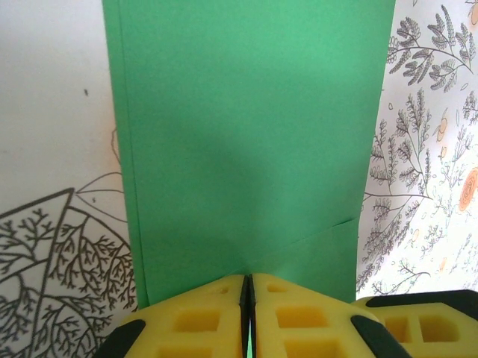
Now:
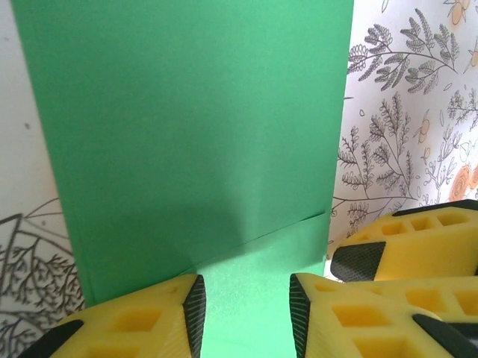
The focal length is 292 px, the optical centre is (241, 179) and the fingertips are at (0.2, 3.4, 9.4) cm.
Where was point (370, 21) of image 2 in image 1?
[403, 13]
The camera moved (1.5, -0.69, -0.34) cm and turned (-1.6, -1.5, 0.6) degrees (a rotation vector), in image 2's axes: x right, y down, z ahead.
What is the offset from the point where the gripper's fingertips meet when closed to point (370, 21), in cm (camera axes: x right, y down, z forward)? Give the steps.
Match in image 1: (403, 13)
Lens distortion: small
Corrected for the turn = (403, 13) rotated by (1.6, 1.5, -0.6) degrees = (414, -2)
Shift in x = 414 - 370 = 44 px
Pixels from centre = 414 - 241 = 173 px
Depth = (focal length × move right - pixels from centre × move ahead) / shift = (292 × 1.5 - 173 × (-0.34)) / 44 = (438 - (-58.82)) / 44 = 496.82 / 44 = 11.3 cm
Right of the camera = (x - centre x) × depth / focal length = (370 - 241) × 11.3 / 292 = 5.0 cm
Down from the camera = (y - centre y) × depth / focal length = (21 - 179) × 11.3 / 292 = -6.1 cm
From the fingertips = (right, down, depth) - fingertips = (5.0, -6.1, 11.3) - (0.2, 3.4, 9.4) = (4.8, -9.5, 1.9) cm
If I closed now, would that point be between the fingertips? no
